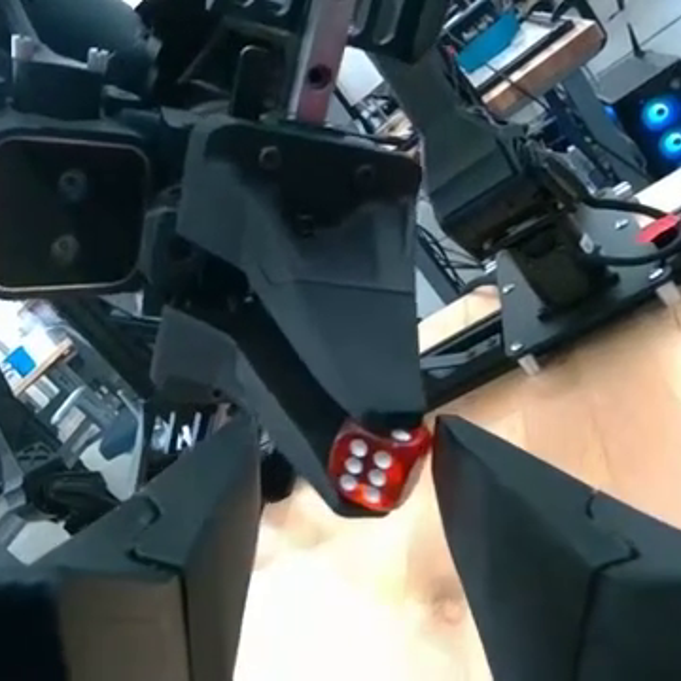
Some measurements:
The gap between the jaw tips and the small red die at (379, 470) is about 0.3in.
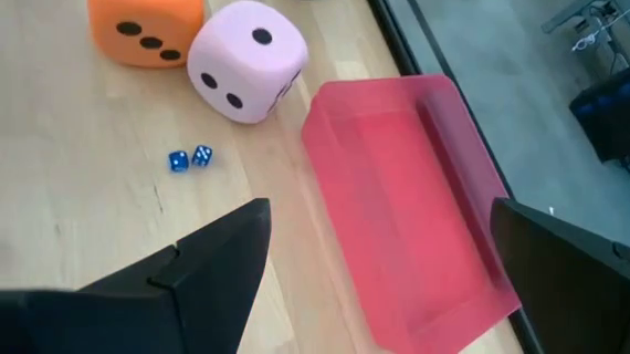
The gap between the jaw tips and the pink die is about 8.3in.
